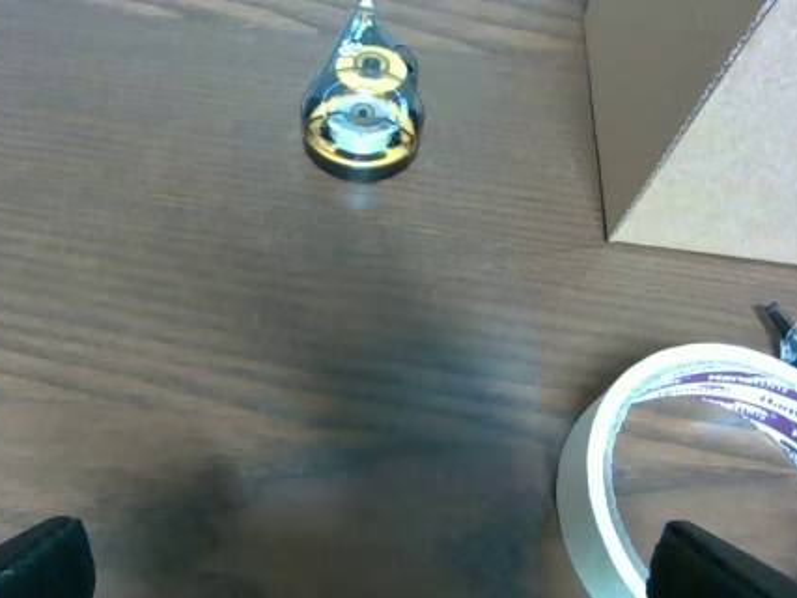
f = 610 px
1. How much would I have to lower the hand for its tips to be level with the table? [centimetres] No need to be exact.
I'd estimate 8cm.
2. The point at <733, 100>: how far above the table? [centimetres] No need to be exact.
It's 7cm up.
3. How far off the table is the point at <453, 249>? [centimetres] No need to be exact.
Its height is 0cm.
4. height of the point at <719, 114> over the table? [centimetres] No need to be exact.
It's 6cm up.
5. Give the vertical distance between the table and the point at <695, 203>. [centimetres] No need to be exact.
It's 3cm up.
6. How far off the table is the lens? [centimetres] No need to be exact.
The camera is at 18cm.
